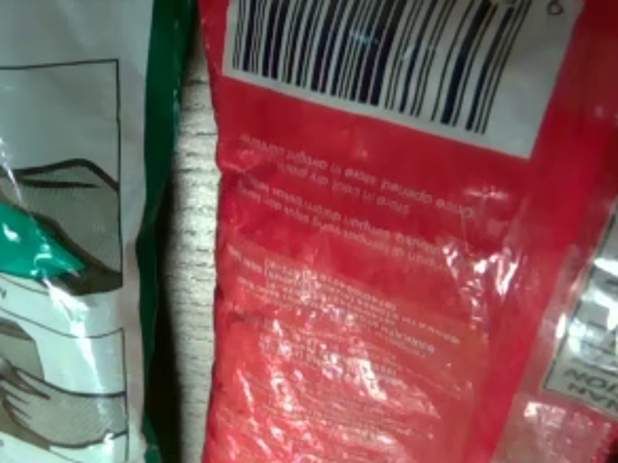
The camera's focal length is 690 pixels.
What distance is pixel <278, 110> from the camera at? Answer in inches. 3.7 inches
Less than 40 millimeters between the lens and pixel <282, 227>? no
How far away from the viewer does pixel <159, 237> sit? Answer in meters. 0.139 meters
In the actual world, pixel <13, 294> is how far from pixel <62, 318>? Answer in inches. 0.4 inches
